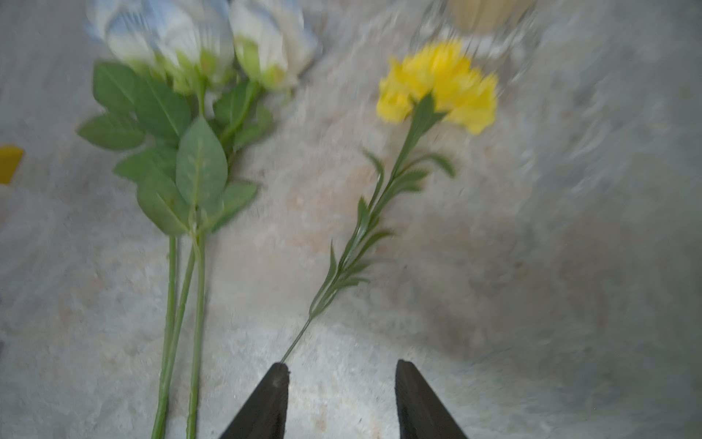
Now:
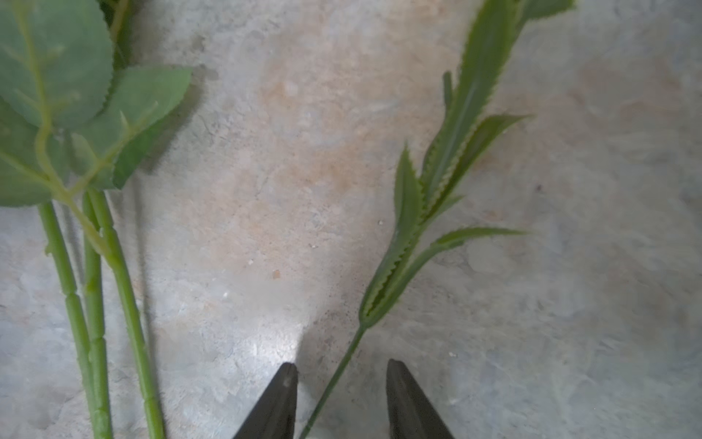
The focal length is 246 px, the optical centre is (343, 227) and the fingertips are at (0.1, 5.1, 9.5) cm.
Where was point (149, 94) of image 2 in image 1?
[236, 194]
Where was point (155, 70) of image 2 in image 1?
[241, 184]
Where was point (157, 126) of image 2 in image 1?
[236, 208]
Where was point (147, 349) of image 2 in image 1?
[201, 318]
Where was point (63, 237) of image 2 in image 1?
[175, 252]
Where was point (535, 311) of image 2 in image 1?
[399, 328]
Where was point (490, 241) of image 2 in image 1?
[381, 289]
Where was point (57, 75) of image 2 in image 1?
[204, 186]
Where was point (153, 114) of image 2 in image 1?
[235, 203]
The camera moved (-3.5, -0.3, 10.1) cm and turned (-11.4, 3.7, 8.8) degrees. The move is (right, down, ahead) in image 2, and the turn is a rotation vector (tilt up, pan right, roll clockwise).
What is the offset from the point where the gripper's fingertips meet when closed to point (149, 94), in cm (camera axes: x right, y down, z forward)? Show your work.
Match in image 1: (236, 194)
Lens distortion: small
With the camera's turn undone = (236, 194) rotated by (11.4, -3.7, -8.8) degrees = (203, 160)
Parallax in y = 160 - 94 = 66 px
Pixels from centre = 160 - 227 = -67 px
Depth = (focal length · move down - pixels from centre · move ahead) / parallax = (246 · (-0.3) - (-67) · 10.1) / 66 = (-73.8 - (-676.7)) / 66 = 602.9 / 66 = 9.1 cm
Right of the camera ≈ -7.2 cm
Down from the camera ≈ -4.6 cm
From the fingertips = (right, down, depth) - fingertips = (-7.2, -4.6, 9.1) - (0.1, 5.1, 9.5) = (-7.3, -9.7, -0.4) cm
Would the fingertips close on that exact spot? no
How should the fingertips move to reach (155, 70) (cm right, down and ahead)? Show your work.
Match in image 1: (241, 184)
Lens distortion: small
With the camera's turn undone = (241, 184) rotated by (11.4, -3.7, -8.8) degrees = (206, 148)
Parallax in y = 148 - 70 = 78 px
Pixels from centre = 148 - 227 = -79 px
Depth = (focal length · move down - pixels from centre · move ahead) / parallax = (246 · (-0.3) - (-79) · 10.1) / 78 = (-73.8 - (-797.9)) / 78 = 724.1 / 78 = 9.3 cm
Right of the camera ≈ -7.1 cm
Down from the camera ≈ -5.5 cm
From the fingertips = (right, down, depth) - fingertips = (-7.1, -5.5, 9.3) - (0.1, 5.1, 9.5) = (-7.2, -10.6, -0.2) cm
Would the fingertips close on that exact spot? no
